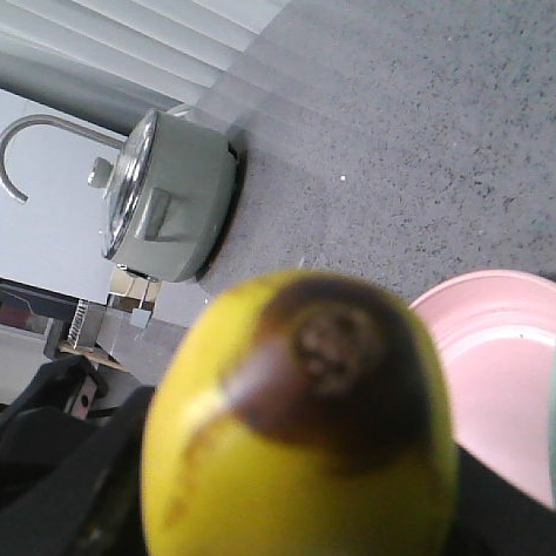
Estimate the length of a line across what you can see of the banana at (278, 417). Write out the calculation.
True span ≈ 3.6 cm
Edges: (148, 417), (448, 417)
Apparent span = 448 - 148 = 300 px
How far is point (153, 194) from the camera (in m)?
0.79
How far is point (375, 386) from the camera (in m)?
0.06
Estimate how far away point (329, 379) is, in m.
0.06
